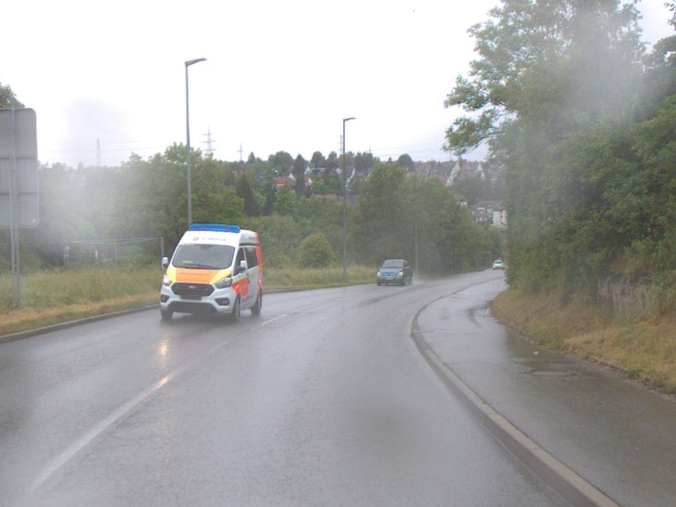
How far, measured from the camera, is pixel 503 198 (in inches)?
1456

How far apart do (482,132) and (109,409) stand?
29618mm

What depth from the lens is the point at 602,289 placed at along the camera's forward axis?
20.9 meters

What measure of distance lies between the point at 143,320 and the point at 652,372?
14.4 meters

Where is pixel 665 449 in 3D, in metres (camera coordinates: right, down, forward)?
(2.55, 1.46, 8.15)

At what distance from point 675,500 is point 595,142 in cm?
1497

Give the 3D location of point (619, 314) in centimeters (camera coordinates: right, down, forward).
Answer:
(470, 97, 1742)

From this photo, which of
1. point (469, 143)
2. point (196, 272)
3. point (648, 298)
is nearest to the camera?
point (648, 298)

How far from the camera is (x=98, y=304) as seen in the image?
26.6m

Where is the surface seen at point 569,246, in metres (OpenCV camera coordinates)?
(5.09, -0.15, 22.90)

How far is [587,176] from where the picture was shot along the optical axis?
2166 cm

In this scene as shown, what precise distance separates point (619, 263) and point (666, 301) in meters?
4.61

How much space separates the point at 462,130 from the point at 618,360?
25149 mm

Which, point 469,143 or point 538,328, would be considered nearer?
point 538,328

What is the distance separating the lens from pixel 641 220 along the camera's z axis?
18.3m

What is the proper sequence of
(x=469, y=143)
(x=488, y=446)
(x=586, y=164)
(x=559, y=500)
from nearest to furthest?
(x=559, y=500) < (x=488, y=446) < (x=586, y=164) < (x=469, y=143)

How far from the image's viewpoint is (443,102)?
37.9 m

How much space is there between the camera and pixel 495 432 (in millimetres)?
9869

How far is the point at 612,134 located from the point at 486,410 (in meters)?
11.5

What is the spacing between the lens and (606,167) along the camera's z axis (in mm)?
20071

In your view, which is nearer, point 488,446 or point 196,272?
point 488,446

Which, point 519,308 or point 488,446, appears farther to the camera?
point 519,308

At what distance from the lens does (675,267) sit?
1703 cm
